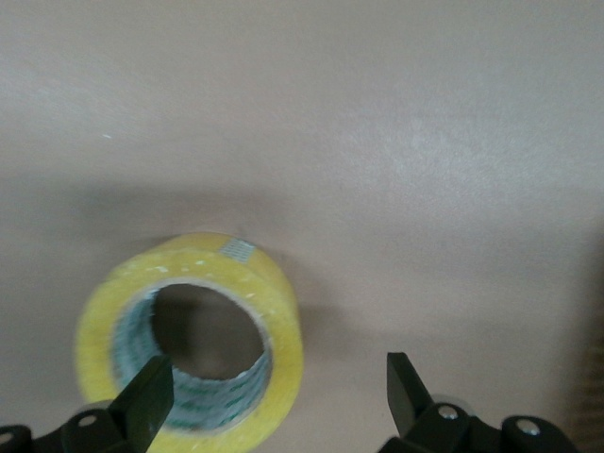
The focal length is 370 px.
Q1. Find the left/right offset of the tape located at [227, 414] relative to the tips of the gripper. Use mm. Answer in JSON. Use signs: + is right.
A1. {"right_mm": -27}

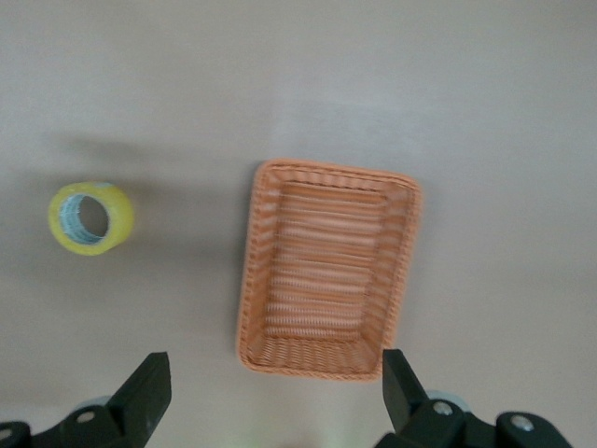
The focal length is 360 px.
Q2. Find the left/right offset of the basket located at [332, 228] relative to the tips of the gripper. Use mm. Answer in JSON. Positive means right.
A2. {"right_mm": 67}

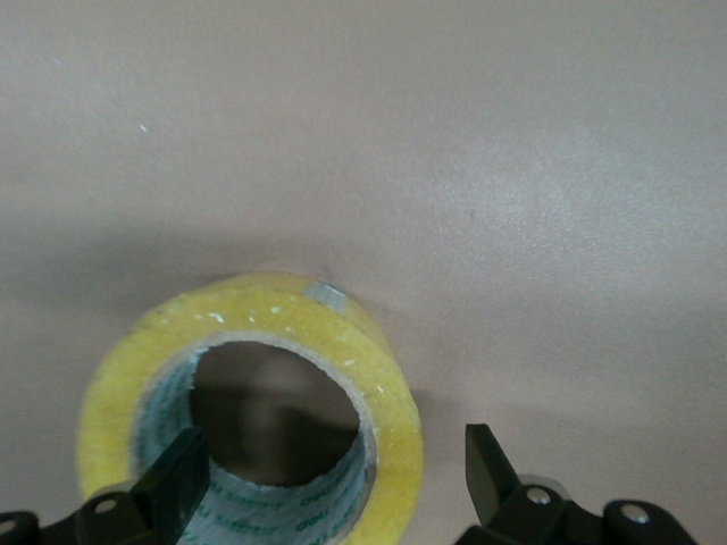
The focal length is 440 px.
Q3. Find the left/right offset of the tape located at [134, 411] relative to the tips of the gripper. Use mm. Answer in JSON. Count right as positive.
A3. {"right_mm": -61}

